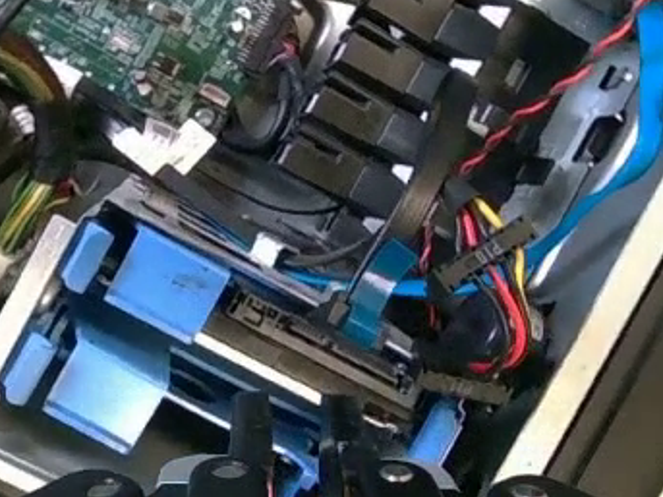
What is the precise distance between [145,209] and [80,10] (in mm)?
141

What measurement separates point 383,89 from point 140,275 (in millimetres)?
117

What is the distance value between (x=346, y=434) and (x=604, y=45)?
13.2cm

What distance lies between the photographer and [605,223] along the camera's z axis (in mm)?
225

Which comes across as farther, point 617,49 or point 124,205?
point 617,49

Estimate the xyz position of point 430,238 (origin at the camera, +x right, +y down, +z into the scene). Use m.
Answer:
(0.023, -0.002, 0.184)

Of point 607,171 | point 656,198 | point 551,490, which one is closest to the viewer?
point 551,490

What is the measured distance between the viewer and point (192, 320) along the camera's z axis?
0.197 metres

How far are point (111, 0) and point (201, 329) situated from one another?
0.584 feet

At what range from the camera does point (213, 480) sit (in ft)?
0.349

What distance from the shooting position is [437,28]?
264 millimetres

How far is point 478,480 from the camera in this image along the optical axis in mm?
213

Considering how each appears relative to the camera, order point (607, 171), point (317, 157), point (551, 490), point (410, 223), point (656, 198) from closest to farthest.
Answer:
1. point (551, 490)
2. point (410, 223)
3. point (656, 198)
4. point (607, 171)
5. point (317, 157)

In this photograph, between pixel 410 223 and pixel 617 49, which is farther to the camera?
pixel 617 49

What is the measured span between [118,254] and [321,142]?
93 mm

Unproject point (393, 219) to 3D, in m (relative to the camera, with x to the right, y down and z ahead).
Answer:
(0.013, -0.007, 0.174)

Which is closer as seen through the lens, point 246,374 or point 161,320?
point 161,320

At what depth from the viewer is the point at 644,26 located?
221 millimetres

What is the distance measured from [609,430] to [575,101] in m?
0.118

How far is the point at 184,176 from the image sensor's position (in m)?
0.264

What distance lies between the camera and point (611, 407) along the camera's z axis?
0.209m

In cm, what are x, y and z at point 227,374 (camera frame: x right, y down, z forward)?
(-3.3, 3.9, 23.6)

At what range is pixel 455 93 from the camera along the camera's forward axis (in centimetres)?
19.5
